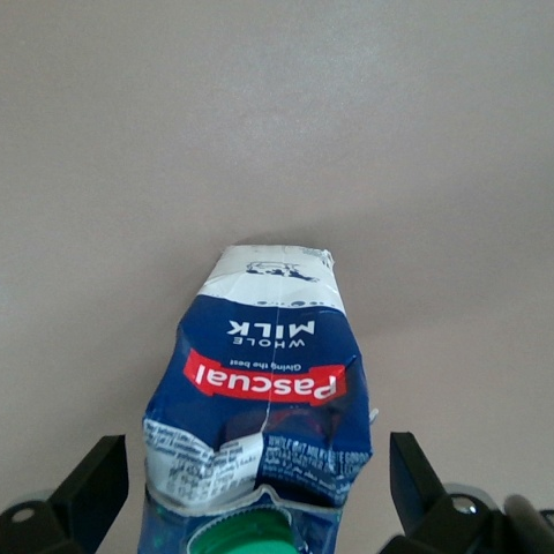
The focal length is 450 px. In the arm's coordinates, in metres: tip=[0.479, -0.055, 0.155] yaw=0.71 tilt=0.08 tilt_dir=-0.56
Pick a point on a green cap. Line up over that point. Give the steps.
Green cap: at (251, 533)
Where the gripper would land: (258, 441)
Gap right in the image: about -0.001 m
Gap up in the image: about -0.003 m
Image right, in the arm's axes = (cos(yaw), sin(yaw)) = (cos(0.71), sin(0.71)) = (0.758, 0.652)
Image up, in the arm's axes = (-sin(yaw), cos(yaw)) = (-0.652, 0.758)
Move = gap right * image right + gap up * image up = -0.001 * (0.758, 0.652) + (-0.003) * (-0.652, 0.758) = (0.001, -0.003) m
Goal = tip + move = (0.479, -0.055) + (0.001, -0.003) = (0.480, -0.058) m
Length of the move = sqrt(0.001^2 + (-0.003)^2) = 0.003 m
Lined up before the move (within 0.02 m)? 0.003 < 0.02, so yes
